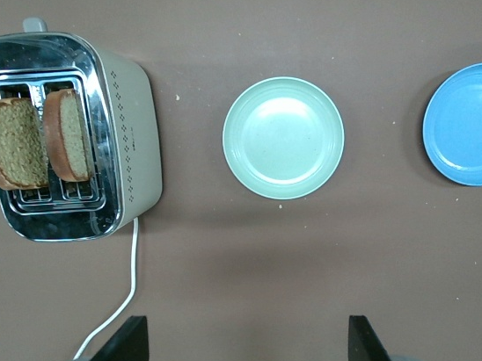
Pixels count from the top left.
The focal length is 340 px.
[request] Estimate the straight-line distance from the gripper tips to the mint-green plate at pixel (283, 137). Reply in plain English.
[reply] From the end effector fingertips to the mint-green plate it is 441 mm.
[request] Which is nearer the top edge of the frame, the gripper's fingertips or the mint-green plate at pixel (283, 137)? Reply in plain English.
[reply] The mint-green plate at pixel (283, 137) is closer to the top edge than the gripper's fingertips.
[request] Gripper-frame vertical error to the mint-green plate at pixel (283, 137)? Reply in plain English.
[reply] For the arm to point straight at the mint-green plate at pixel (283, 137), its up/down shift in the end effector's frame is 121 mm up.
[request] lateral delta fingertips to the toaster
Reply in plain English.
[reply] The off-center distance of the toaster from the gripper centerline is 179 mm left.
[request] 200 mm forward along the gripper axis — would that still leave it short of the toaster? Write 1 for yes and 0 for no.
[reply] 1
